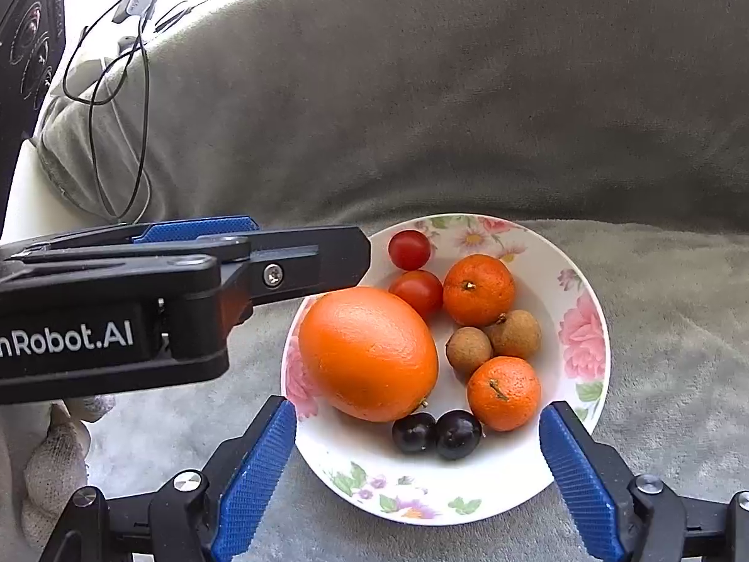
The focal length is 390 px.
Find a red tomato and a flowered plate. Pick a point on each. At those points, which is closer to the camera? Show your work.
Red tomato: pixel (410, 250), depth ~ 22.9 cm
Flowered plate: pixel (350, 454), depth ~ 19.2 cm
Comparison: 19.2 < 22.9
Closer to the camera: flowered plate
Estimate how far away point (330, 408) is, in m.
0.212
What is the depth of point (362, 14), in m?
0.178
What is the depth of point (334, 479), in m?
0.178
